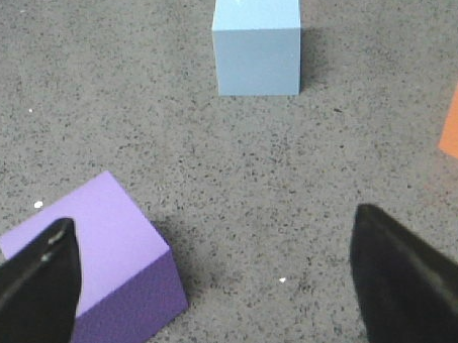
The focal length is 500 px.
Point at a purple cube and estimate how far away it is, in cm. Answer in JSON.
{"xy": [133, 293], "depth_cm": 22.4}
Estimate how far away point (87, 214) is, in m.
0.240
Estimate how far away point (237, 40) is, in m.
0.339
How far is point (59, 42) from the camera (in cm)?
44.6
